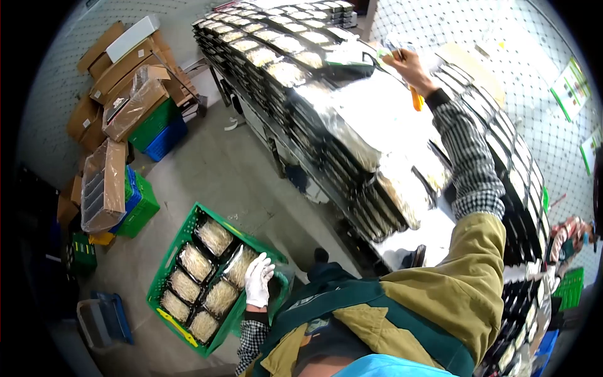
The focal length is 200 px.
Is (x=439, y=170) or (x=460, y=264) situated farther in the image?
(x=439, y=170)

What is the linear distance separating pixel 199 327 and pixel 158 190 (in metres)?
1.670

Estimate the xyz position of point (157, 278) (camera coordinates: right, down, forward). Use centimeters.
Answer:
(-70.6, 39.8, 61.0)

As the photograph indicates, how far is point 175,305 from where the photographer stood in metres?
0.622

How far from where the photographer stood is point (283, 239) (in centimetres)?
147.1

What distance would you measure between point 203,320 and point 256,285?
1.730 feet

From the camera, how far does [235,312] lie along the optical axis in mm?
617

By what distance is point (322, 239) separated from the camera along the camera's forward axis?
1.446 metres

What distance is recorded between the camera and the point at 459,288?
0.153 m

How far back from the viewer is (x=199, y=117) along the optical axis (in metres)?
1.878

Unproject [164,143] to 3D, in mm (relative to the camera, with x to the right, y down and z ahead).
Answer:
(-1574, -509, 1599)

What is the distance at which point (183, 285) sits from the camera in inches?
26.00

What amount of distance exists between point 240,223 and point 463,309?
62.44 inches

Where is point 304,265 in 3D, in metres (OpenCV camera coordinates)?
(-0.055, 0.557, 1.376)

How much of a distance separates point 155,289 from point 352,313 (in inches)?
37.41

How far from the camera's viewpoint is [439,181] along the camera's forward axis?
460 millimetres

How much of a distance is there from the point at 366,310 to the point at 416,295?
0.071 metres

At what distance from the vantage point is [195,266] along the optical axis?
2.305ft

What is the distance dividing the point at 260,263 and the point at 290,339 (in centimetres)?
29.0
